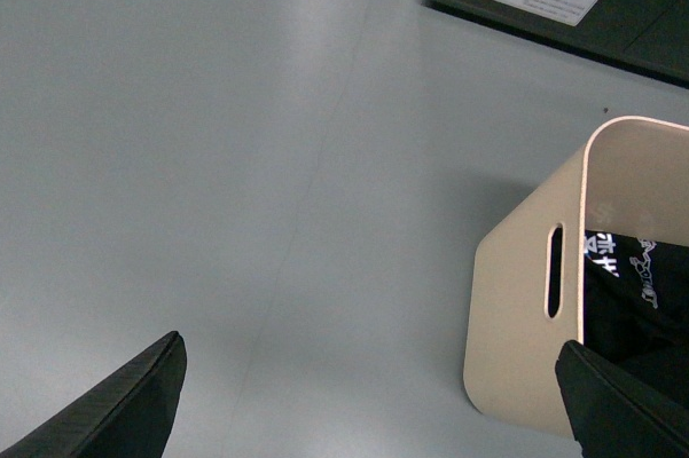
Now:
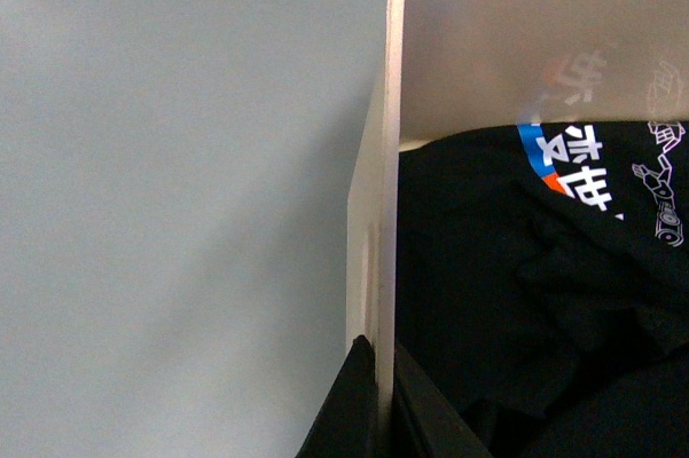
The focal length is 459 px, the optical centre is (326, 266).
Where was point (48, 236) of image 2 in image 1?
[249, 211]
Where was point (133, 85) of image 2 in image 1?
[317, 127]
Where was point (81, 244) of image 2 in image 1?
[271, 220]
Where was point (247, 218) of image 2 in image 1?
[383, 223]
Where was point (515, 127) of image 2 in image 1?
hidden
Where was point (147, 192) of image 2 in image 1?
[319, 195]
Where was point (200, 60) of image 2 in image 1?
[362, 120]
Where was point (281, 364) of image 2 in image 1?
[397, 321]
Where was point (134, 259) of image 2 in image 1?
[306, 236]
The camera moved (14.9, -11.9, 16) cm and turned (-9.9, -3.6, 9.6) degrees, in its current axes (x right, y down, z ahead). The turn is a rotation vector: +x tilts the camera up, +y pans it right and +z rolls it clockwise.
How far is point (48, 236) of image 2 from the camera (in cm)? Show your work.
Match in image 1: (249, 211)
Lens distortion: small
Without the rotation = (249, 211) rotated by (9.9, 3.6, -9.6) degrees = (261, 141)
Shift in x = 261 - 48 = 213 px
Pixels from centre = 261 - 326 = -65 px
Depth = (focal length × move right - pixels from centre × move ahead) / shift = (459 × 14.9 - (-65) × 16) / 213 = (6839.1 - (-1040)) / 213 = 7879.1 / 213 = 37.0 cm
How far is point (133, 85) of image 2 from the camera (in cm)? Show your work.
Match in image 1: (317, 127)
Lens distortion: small
Without the rotation = (317, 127) rotated by (9.9, 3.6, -9.6) degrees = (315, 37)
Shift in x = 315 - 133 = 182 px
Pixels from centre = 315 - 326 = -11 px
Depth = (focal length × move right - pixels from centre × move ahead) / shift = (459 × 14.9 - (-11) × 16) / 182 = (6839.1 - (-176)) / 182 = 7015.1 / 182 = 38.5 cm
